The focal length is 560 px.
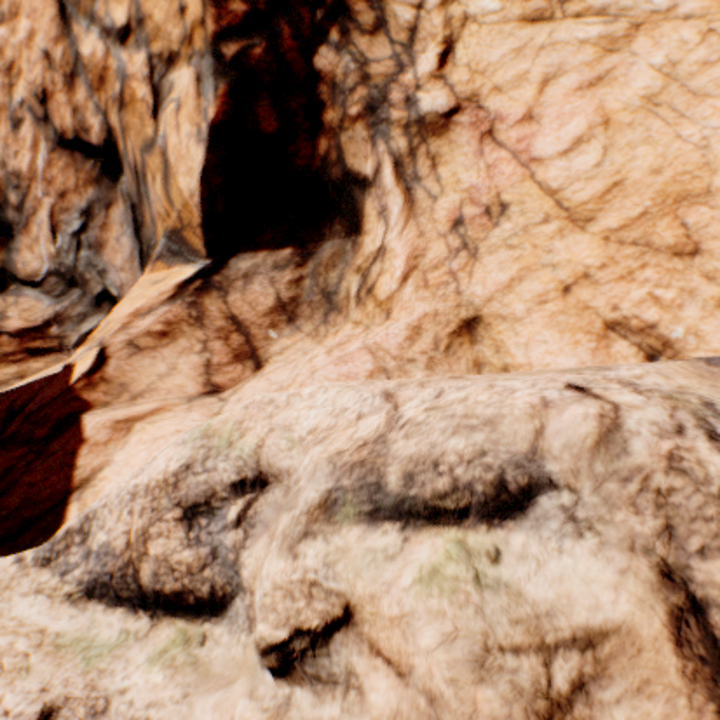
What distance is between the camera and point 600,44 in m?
10.0

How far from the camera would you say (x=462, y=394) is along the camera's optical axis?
318 centimetres

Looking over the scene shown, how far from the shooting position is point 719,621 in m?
1.86

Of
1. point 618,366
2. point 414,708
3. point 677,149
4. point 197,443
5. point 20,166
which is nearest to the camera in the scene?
point 414,708

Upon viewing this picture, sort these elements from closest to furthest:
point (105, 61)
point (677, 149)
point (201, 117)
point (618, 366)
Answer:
1. point (618, 366)
2. point (677, 149)
3. point (201, 117)
4. point (105, 61)

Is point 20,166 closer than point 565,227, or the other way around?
point 565,227

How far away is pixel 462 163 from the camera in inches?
389

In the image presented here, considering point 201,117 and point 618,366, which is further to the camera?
point 201,117

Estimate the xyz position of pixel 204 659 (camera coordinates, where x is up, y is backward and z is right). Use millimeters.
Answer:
(-2265, -4129, -1153)

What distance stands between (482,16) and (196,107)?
564 cm

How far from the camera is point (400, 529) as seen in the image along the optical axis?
2897 mm

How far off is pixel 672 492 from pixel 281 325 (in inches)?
345

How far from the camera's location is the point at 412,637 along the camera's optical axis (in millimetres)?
2457

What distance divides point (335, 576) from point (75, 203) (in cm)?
1461

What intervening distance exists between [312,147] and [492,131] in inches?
139

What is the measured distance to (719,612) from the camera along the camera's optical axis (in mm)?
1884

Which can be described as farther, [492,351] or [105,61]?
[105,61]

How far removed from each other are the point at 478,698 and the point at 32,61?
17.8 m

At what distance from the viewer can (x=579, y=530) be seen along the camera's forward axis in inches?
91.9

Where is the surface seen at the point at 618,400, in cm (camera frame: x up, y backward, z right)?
(-19, -250, 123)

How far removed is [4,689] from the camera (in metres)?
4.25

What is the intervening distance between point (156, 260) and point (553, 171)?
24.6 ft

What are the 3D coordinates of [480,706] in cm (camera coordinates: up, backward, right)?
(-141, -206, 48)
